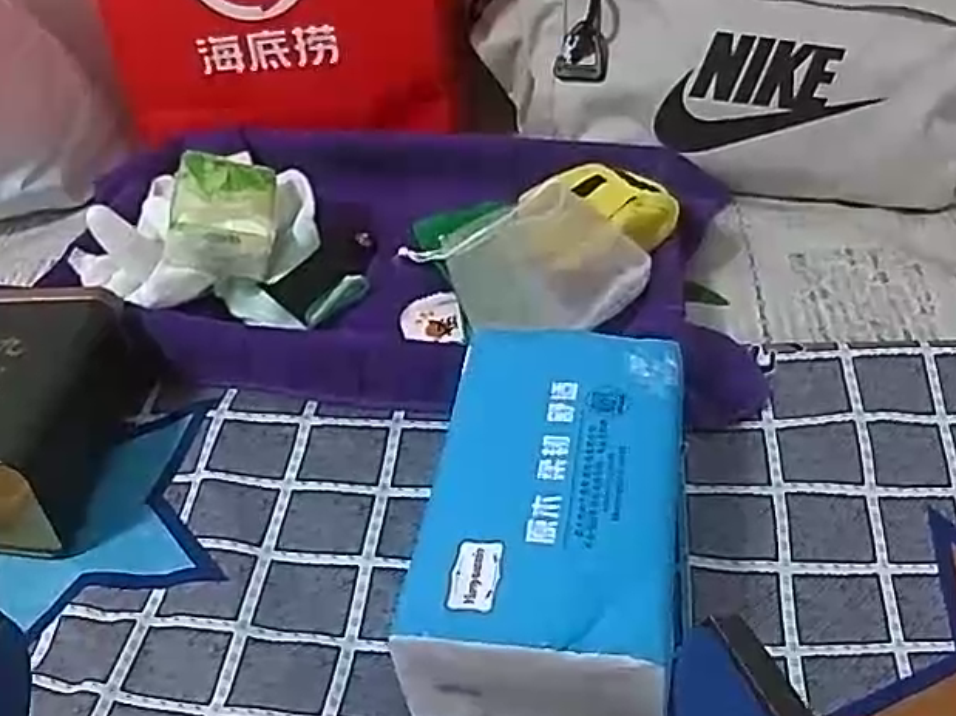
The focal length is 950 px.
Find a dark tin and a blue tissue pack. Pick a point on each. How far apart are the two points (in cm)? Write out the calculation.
Dark tin: pixel (14, 425), depth ≈ 38.3 cm
Blue tissue pack: pixel (552, 525), depth ≈ 30.4 cm
Difference in the image plane ≈ 20.9 cm
Depth difference = 38.3 - 30.4 = 7.9 cm
Total distance = √(difference in the image plane² + depth difference²) = √(20.9² + 7.9²) = 22.3 cm
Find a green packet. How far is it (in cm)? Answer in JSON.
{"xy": [235, 216], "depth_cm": 48.9}
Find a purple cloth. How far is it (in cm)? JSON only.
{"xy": [351, 347], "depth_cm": 43.0}
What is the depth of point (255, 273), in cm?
49.8
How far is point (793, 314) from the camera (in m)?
0.460
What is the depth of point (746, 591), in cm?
33.5
